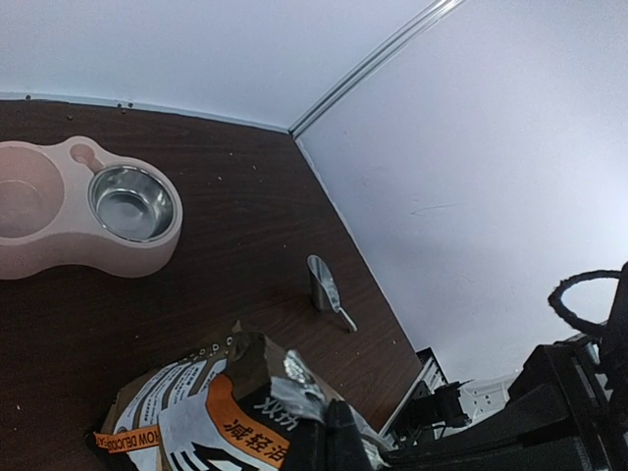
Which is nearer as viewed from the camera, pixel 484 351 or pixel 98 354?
pixel 98 354

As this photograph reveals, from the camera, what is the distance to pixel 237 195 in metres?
0.586

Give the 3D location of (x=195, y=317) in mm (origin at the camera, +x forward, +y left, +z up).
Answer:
(400, 164, -93)

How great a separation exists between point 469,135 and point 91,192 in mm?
740

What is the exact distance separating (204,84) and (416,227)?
0.580 m

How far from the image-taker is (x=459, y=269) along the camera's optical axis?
74.4cm

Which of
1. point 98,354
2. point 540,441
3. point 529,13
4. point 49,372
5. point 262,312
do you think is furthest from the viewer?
point 529,13

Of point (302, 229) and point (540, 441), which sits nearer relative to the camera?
point (540, 441)

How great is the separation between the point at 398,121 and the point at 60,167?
72.1cm

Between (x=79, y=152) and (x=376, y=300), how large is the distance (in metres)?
0.648

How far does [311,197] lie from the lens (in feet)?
2.546

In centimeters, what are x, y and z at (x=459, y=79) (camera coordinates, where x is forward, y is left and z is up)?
(67.4, -32.7, 39.4)

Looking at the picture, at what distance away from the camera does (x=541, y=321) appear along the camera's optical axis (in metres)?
0.650

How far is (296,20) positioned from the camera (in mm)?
546

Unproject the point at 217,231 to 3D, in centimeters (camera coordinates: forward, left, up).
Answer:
(50.5, 16.6, 2.3)

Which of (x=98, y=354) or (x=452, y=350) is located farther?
(x=452, y=350)

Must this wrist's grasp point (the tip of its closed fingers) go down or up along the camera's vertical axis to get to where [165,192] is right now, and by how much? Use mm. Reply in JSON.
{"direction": "up", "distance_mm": 123}

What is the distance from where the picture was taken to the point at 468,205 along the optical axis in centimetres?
71.5

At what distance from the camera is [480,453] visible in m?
0.103

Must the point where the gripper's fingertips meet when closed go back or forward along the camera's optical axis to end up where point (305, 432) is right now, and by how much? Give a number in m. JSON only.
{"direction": "back", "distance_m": 0.020}

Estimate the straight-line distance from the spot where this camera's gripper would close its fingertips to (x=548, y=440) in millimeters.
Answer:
101

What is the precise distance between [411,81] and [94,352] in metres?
0.832

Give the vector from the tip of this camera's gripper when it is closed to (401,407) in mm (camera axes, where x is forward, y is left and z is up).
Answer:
(512, -161, -277)

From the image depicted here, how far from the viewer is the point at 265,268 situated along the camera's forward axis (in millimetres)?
544

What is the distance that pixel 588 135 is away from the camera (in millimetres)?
540

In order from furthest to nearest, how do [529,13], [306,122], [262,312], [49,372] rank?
[306,122]
[529,13]
[262,312]
[49,372]

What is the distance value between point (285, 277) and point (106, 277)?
0.303 metres
